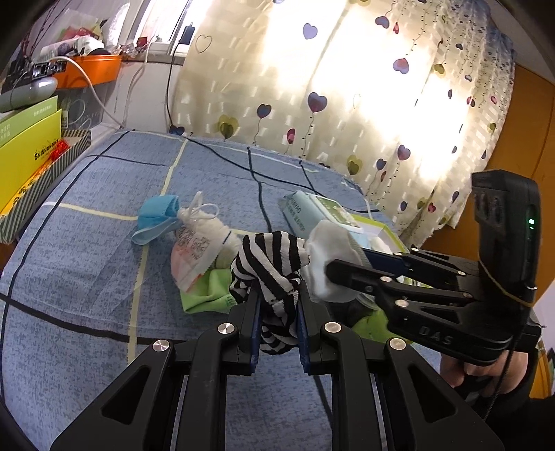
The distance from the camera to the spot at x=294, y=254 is 4.5 inches.
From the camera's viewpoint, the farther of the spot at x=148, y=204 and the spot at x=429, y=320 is the spot at x=148, y=204.
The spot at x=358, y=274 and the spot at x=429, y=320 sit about 2.6 inches from each other.
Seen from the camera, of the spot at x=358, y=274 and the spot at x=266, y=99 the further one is the spot at x=266, y=99.
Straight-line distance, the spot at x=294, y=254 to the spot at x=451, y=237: 46.2 inches.
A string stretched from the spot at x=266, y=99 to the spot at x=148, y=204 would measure 18.2 inches.
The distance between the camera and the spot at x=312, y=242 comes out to 6.8 inches.
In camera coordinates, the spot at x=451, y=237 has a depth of 33.3 inches.
